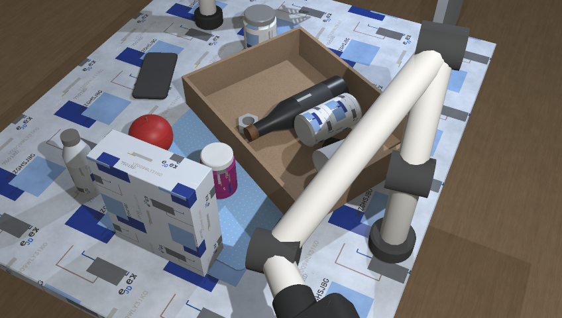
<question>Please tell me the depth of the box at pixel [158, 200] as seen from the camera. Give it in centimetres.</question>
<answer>78.0</answer>
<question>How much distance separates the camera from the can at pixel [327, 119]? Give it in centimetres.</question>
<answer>103.2</answer>
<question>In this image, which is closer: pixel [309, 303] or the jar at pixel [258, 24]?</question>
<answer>pixel [309, 303]</answer>
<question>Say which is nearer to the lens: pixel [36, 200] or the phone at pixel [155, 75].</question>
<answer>pixel [36, 200]</answer>
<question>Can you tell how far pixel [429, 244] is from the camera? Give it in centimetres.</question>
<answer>194.1</answer>
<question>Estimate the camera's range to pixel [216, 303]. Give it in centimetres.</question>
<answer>86.5</answer>
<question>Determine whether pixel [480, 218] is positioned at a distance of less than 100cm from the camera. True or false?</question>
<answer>False.</answer>
